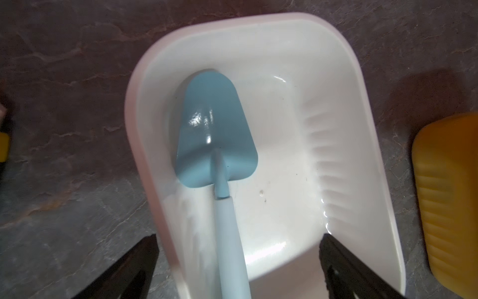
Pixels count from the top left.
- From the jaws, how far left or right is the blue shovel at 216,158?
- 1.7 centimeters left.
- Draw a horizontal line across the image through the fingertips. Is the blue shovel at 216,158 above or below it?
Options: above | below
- above
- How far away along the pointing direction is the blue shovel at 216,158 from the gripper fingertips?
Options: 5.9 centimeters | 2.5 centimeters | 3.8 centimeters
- 5.9 centimeters
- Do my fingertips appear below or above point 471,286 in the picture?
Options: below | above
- above
